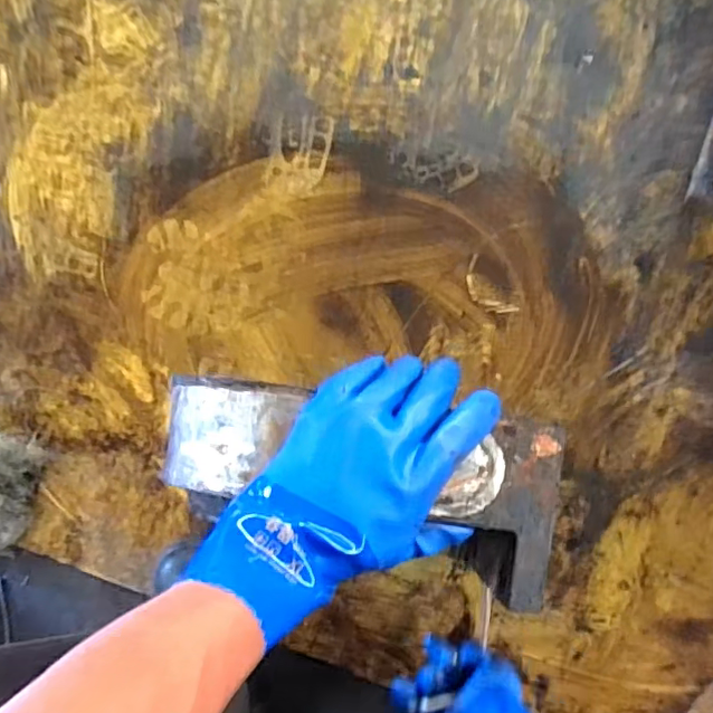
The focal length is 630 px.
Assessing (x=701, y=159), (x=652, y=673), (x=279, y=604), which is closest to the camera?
(x=279, y=604)

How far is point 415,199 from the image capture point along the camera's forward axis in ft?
2.294

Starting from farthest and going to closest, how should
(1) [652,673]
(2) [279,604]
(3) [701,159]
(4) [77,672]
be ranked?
(3) [701,159] → (1) [652,673] → (2) [279,604] → (4) [77,672]

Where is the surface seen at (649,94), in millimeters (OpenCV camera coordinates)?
(304, -256, 687)

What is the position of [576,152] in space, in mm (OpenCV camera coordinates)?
(230, -198, 686)

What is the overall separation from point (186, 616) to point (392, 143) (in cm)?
54.7

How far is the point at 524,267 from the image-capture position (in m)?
0.670

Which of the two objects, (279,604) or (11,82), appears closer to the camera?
(279,604)

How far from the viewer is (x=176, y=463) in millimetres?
479

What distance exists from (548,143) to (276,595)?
0.543 metres

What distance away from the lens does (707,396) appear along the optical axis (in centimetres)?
62.6

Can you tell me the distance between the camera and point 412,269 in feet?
2.254

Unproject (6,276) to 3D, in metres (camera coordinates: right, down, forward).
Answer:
(-0.355, -0.068, 0.730)

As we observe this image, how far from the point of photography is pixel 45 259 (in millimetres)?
732

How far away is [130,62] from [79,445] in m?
0.396

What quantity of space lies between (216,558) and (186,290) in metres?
0.403

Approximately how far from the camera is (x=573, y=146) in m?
0.687

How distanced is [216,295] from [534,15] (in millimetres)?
432

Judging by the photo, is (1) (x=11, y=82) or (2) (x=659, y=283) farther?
(1) (x=11, y=82)

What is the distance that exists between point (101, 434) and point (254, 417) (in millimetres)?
318

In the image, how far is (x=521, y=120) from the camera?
0.698 meters

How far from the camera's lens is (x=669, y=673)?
0.585 meters

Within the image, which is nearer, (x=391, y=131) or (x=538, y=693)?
(x=538, y=693)
